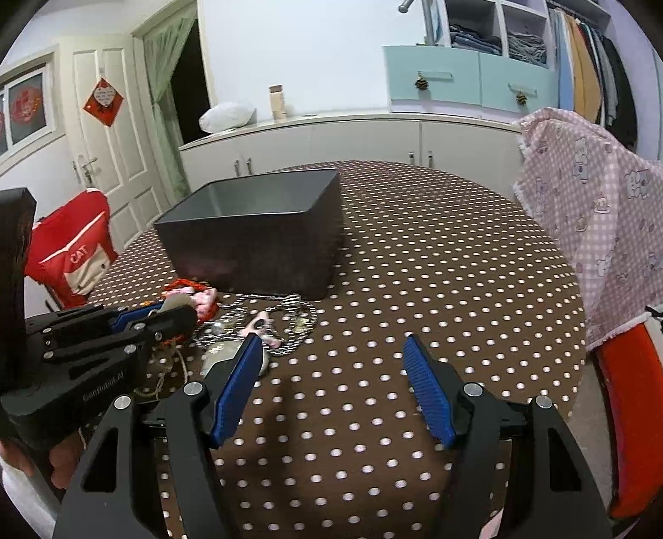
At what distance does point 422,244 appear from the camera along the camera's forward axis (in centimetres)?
22.8

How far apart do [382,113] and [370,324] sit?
90.7 centimetres

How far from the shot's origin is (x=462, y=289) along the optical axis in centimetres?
17.5

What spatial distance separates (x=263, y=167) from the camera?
1.058 metres

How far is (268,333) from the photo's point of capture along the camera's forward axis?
0.159 metres

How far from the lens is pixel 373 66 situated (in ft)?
3.400

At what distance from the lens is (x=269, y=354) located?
152 millimetres

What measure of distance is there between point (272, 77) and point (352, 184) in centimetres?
131.8

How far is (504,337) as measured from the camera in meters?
0.138

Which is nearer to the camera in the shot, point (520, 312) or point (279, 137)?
point (520, 312)

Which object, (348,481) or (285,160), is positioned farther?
(285,160)

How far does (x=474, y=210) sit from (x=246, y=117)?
145.2 cm

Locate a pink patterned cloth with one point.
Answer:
(595, 233)

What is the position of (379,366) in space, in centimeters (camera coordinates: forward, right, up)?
(13.9, 2.7, -5.4)

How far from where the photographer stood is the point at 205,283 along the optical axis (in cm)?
20.3

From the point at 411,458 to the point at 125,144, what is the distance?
7.515 ft

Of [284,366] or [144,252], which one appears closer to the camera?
[284,366]

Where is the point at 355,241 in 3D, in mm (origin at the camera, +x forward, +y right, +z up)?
(243, 23, 26)
